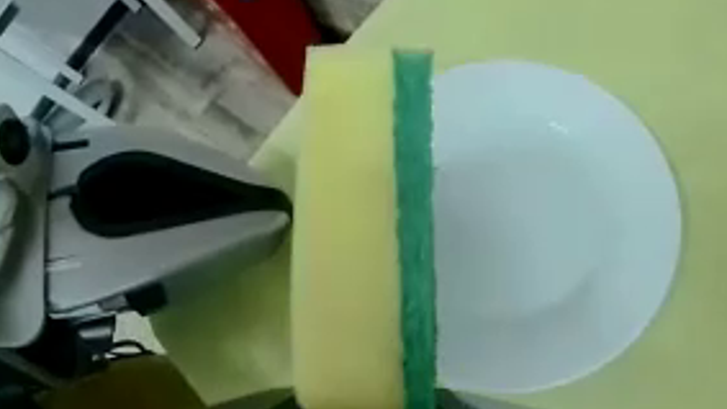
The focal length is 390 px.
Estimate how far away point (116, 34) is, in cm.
180.6
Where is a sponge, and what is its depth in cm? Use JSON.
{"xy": [363, 240], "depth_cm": 9.4}
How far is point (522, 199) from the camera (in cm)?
17.0
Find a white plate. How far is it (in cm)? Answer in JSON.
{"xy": [556, 199], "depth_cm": 16.6}
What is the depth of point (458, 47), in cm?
21.3
